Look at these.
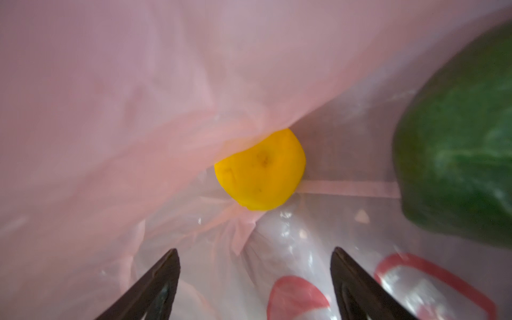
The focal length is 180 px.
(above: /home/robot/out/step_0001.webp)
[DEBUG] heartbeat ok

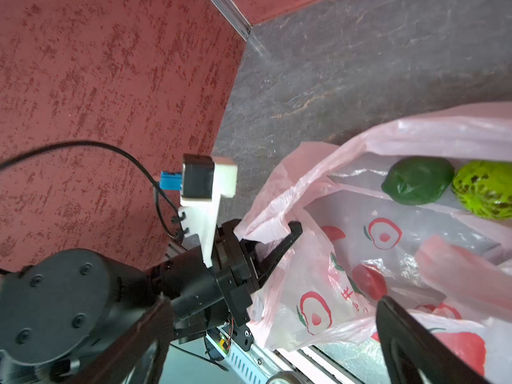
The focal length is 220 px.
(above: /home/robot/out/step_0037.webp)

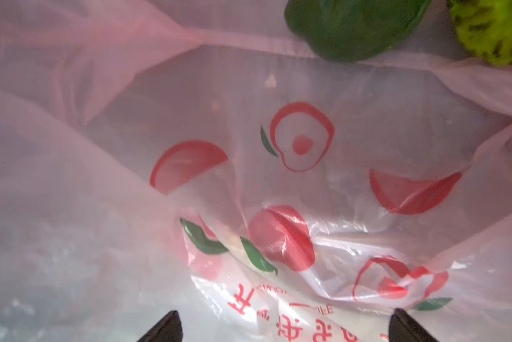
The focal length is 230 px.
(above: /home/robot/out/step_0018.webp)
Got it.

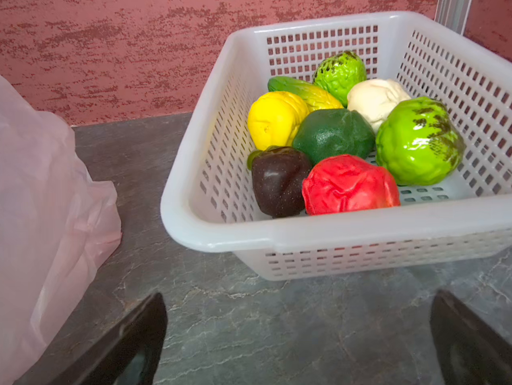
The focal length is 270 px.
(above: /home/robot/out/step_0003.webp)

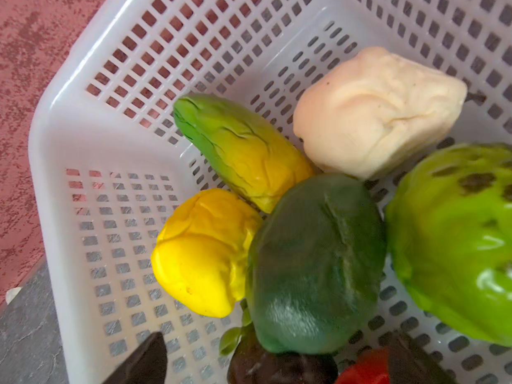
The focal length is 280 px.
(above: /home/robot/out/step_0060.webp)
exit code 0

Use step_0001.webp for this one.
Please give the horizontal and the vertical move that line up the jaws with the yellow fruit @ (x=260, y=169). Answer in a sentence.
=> The horizontal and vertical correction to target the yellow fruit @ (x=260, y=169) is 0.007 m right and 0.020 m up.
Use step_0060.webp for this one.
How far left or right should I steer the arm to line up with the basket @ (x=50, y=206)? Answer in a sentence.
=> Centering the tool tip on the basket @ (x=50, y=206) calls for a sideways translation of 0.134 m left.
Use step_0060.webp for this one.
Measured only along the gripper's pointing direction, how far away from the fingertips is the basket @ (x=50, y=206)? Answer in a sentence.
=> For the fingertips to be even with the basket @ (x=50, y=206), the arm must advance 0.088 m.
